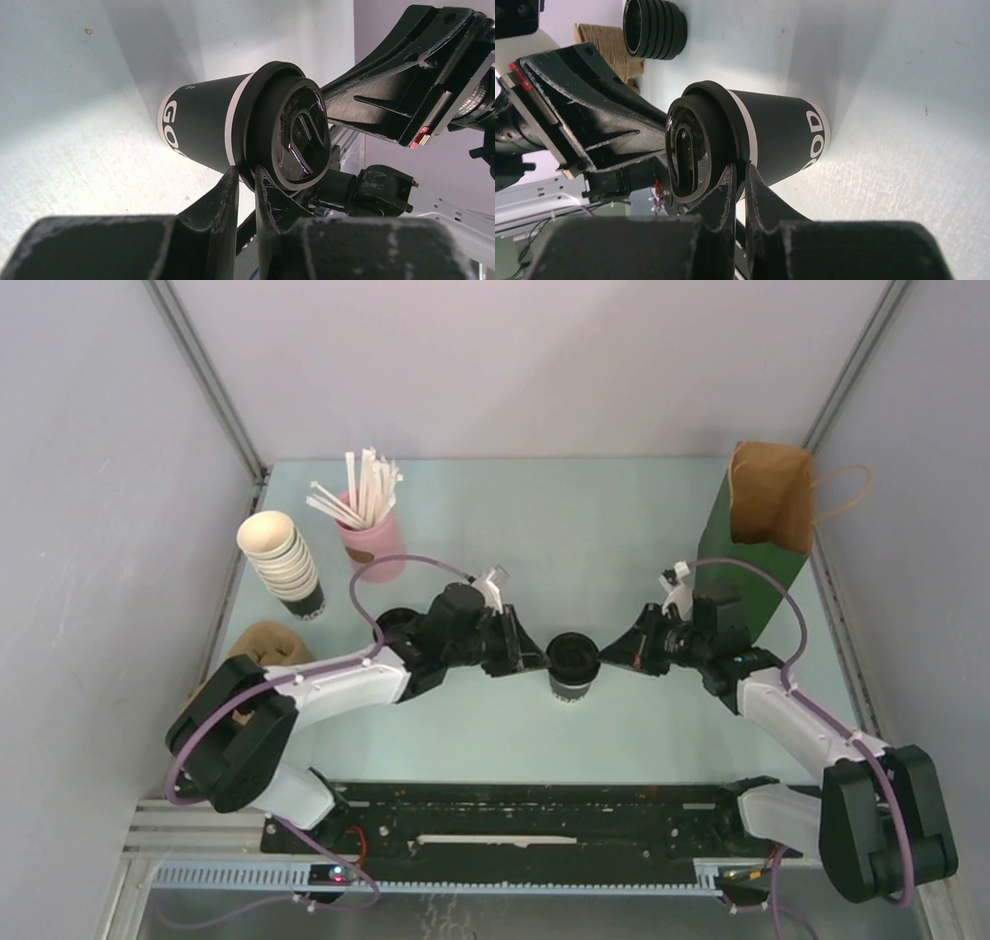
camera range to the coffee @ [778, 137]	169 mm
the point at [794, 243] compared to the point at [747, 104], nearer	the point at [794, 243]
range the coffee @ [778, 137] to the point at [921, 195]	106 mm
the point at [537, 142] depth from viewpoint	221 mm
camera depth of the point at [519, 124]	214 mm
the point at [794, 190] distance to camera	262 mm
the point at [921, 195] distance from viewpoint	170 mm
